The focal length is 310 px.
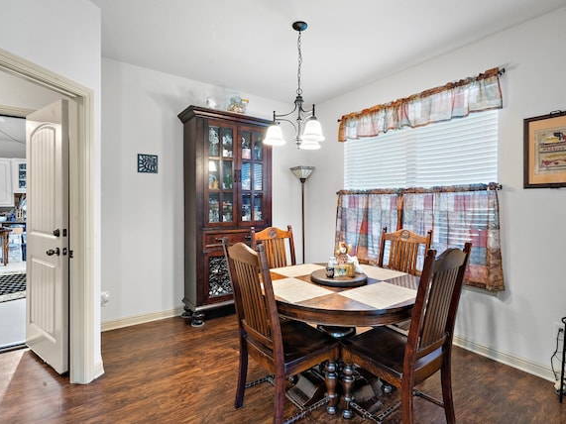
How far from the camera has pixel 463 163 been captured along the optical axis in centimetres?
266

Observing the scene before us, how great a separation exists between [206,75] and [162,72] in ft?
1.50

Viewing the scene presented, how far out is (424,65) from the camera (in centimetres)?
293

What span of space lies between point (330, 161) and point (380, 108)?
100cm

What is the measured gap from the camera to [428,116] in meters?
2.84

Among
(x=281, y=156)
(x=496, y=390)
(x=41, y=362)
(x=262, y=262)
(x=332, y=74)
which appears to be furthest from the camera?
(x=281, y=156)

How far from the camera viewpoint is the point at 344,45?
8.75 feet

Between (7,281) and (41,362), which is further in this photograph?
(7,281)

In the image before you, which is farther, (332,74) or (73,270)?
(332,74)

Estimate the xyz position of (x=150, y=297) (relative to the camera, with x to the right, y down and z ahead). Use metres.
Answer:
(-1.39, 0.90, 3.34)

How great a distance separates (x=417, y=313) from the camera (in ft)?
4.47

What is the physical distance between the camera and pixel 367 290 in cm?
183

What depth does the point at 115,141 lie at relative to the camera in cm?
313

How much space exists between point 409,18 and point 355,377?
8.39ft

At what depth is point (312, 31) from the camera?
2472 mm

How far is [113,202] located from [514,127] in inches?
141

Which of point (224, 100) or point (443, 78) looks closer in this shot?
point (443, 78)

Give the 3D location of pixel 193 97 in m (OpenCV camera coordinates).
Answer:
(-1.00, -1.29, 3.57)

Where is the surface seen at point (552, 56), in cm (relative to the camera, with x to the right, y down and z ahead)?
(190, -109, 211)

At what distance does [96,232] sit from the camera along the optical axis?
2.31 meters

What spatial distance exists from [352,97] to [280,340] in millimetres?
3079

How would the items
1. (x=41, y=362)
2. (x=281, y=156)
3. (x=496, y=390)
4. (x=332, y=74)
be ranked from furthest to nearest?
(x=281, y=156) > (x=332, y=74) > (x=41, y=362) > (x=496, y=390)

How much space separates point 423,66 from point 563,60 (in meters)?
1.11
